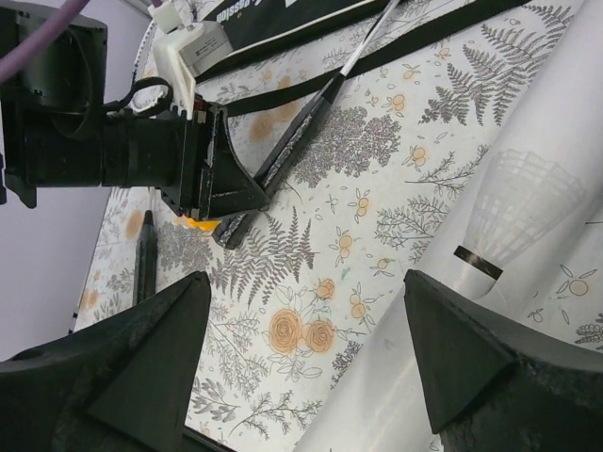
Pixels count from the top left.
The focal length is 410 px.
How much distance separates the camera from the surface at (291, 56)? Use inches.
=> Approximately 18.7 in
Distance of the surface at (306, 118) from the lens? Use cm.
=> Approximately 39.4 cm
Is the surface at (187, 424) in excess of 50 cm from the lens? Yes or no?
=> No
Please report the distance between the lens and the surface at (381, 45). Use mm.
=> Approximately 385 mm
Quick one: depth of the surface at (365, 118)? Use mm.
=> Approximately 374 mm
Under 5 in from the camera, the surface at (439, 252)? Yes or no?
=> No
